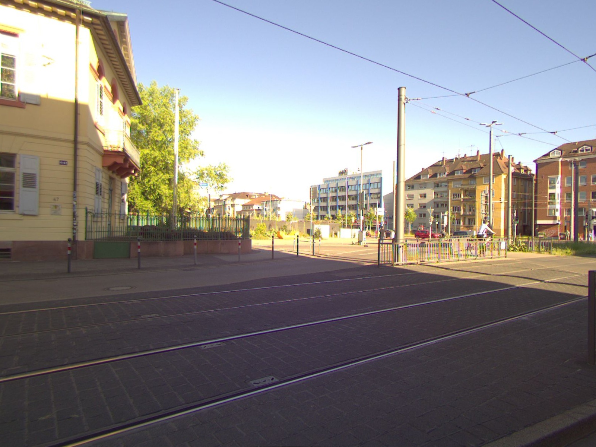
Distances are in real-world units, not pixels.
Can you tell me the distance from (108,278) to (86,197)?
20.5ft

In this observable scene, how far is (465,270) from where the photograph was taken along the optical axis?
11.4 meters

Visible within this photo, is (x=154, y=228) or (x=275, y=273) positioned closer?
(x=275, y=273)

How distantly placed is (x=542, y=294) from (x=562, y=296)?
35cm

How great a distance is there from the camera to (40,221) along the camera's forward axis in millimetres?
13117

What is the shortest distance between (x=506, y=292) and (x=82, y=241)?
45.9ft

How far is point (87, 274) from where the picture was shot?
34.0 ft

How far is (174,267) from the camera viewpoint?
12170mm

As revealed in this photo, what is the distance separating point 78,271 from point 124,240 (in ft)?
14.0

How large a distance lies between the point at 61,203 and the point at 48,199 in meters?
0.42

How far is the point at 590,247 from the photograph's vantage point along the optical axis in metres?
24.4

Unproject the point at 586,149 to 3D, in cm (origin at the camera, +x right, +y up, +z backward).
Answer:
(5934, 1453, -7642)

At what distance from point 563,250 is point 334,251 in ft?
44.9

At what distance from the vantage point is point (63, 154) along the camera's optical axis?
44.2 ft

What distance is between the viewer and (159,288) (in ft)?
25.3

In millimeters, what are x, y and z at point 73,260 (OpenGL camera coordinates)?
(-7854, -1242, -12667)

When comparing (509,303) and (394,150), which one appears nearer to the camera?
(509,303)

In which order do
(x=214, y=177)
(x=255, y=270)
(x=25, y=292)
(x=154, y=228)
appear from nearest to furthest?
1. (x=25, y=292)
2. (x=255, y=270)
3. (x=154, y=228)
4. (x=214, y=177)

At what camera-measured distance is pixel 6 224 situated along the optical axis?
12563mm

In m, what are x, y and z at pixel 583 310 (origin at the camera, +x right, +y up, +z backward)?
(4.84, -1.42, -6.29)

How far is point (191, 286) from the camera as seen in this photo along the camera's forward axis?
8044mm

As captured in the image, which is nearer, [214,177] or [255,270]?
[255,270]

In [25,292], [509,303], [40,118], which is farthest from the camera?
[40,118]
